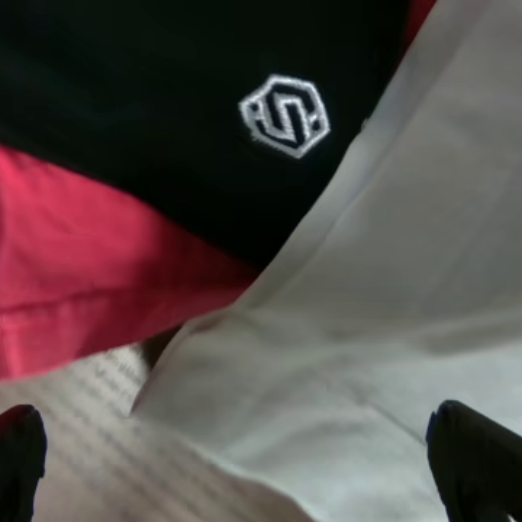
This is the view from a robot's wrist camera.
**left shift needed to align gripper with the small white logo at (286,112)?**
nope

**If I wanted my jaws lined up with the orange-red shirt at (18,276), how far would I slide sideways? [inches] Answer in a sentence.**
The horizontal offset in the image from the tool tip to the orange-red shirt at (18,276) is 2.1 in left.

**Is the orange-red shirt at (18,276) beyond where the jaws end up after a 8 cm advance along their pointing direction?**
nope

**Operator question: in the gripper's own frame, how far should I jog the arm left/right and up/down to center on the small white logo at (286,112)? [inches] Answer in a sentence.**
Aligning the claw with the small white logo at (286,112) in the gripper's own frame takes 0.5 in right and 2.2 in up.

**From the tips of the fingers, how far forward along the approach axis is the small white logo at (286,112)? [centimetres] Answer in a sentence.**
Along where the gripper points, the separation between its tips and the small white logo at (286,112) is 3.9 cm.

